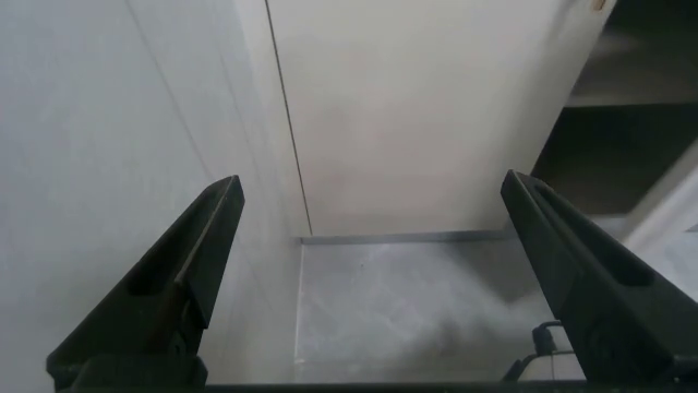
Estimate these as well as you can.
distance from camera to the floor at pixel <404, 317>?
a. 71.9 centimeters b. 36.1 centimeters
a.
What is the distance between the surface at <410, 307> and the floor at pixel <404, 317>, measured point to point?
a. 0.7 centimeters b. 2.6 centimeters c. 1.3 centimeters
b.
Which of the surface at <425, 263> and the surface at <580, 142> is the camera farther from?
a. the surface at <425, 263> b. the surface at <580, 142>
a.
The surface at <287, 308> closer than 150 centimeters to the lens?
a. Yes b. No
a.
